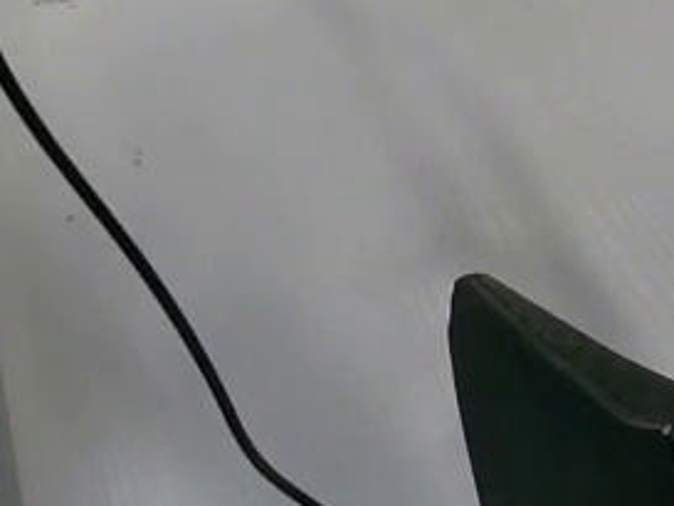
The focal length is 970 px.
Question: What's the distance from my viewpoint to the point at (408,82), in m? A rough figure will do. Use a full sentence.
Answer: The depth of the point at (408,82) is 0.41 meters.

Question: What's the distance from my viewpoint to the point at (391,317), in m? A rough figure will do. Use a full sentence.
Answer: The depth of the point at (391,317) is 0.36 meters.

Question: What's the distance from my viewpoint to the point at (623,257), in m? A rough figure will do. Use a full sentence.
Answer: The depth of the point at (623,257) is 0.35 meters.

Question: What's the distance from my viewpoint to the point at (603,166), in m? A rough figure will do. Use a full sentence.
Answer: The depth of the point at (603,166) is 0.37 meters.

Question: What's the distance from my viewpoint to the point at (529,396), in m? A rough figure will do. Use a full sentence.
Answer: The depth of the point at (529,396) is 0.12 meters.

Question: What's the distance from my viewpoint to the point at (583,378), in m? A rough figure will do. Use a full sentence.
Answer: The depth of the point at (583,378) is 0.10 meters.

